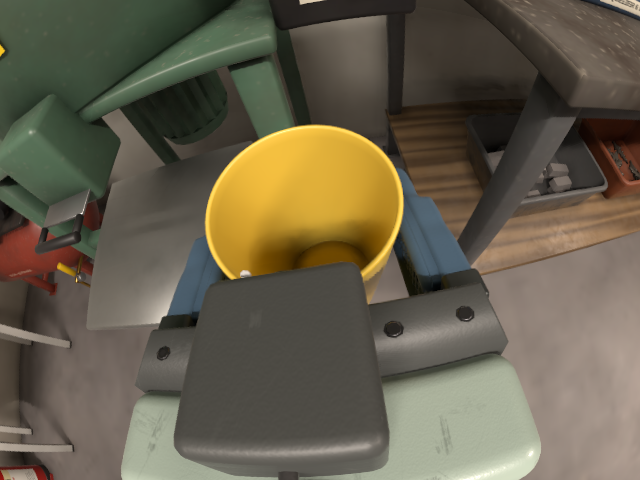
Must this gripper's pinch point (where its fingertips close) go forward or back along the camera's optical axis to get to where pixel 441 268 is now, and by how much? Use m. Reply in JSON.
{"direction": "back", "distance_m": 0.067}

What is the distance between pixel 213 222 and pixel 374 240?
8.7 cm

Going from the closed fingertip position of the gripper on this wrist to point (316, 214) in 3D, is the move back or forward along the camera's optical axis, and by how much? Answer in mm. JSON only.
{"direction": "forward", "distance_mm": 21}

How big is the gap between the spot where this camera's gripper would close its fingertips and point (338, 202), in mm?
16

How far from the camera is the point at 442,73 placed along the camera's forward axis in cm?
95.0

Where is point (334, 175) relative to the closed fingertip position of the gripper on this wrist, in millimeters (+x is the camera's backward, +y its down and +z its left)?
(11, -14, -11)

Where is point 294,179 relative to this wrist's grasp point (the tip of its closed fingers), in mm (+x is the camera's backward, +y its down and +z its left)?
(8, -12, 9)

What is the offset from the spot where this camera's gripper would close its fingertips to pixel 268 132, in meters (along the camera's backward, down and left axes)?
(-0.168, -0.103, 0.054)

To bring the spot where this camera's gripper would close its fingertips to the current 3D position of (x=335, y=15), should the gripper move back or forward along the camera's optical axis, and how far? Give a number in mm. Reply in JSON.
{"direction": "forward", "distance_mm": 75}

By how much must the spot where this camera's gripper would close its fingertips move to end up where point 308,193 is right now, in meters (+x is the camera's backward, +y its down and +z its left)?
(-0.004, -0.007, 0.002)

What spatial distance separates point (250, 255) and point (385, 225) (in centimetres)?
6.4

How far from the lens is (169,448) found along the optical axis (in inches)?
2.00

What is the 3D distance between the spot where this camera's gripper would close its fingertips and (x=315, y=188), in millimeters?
9

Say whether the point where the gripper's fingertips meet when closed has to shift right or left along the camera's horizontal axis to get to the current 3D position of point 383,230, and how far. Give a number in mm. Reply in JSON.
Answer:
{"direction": "right", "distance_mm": 33}

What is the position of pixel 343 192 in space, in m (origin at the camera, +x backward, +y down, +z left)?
(-0.156, -0.024, -0.012)

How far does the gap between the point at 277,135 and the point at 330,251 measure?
97 mm

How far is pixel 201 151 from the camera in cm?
118.4

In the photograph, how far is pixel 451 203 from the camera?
2.688 feet

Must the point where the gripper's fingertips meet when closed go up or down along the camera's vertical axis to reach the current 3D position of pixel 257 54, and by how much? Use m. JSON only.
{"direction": "up", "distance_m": 0.141}

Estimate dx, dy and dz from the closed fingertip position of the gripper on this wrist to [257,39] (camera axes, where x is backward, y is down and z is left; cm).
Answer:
(-5.6, -14.9, 4.8)
